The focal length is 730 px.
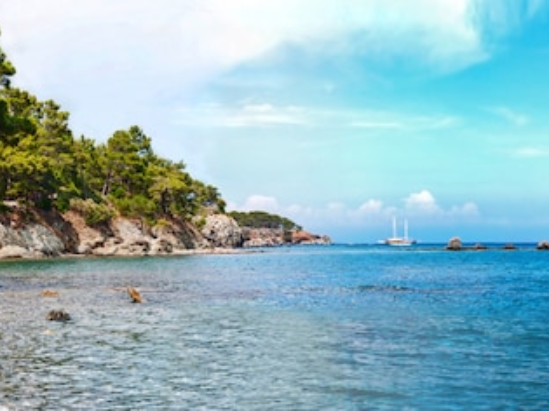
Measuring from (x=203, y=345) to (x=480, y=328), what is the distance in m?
11.1

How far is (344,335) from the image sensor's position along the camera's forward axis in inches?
1017

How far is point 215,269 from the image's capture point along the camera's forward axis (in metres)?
75.9

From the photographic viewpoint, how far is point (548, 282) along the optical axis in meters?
57.1

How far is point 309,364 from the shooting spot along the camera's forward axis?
19.7m

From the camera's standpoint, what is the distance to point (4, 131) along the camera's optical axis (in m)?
29.9

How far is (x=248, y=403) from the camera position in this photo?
15.3 meters

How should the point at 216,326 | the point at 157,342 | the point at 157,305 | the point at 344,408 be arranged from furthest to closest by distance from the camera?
the point at 157,305 → the point at 216,326 → the point at 157,342 → the point at 344,408

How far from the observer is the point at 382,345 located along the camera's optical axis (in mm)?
23243

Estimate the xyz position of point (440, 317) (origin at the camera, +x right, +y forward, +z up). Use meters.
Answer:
(7.18, 31.39, -4.87)

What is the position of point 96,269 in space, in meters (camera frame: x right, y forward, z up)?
(-16.91, 70.91, -6.07)

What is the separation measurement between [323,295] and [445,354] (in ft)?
75.5

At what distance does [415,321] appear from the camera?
30.0 m

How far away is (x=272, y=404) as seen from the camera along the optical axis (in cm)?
1522

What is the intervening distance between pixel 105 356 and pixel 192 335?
5046 mm

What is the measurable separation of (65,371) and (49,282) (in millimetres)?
33476

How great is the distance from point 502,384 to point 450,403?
253cm

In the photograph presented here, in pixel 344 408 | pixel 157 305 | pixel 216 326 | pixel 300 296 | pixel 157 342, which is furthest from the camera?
pixel 300 296

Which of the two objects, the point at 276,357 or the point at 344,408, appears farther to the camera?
the point at 276,357

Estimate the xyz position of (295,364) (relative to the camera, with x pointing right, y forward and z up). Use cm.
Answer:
(57, 1970, -429)

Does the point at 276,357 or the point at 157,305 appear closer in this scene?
the point at 276,357

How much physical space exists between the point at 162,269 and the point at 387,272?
911 inches
